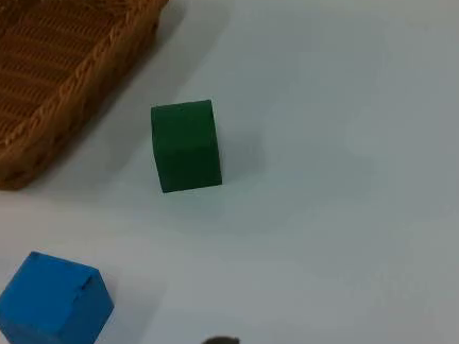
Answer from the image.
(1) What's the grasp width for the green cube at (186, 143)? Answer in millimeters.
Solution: 49 mm
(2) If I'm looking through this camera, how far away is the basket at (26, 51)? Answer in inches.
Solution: 24.5 in
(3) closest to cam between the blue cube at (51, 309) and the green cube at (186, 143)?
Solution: the blue cube
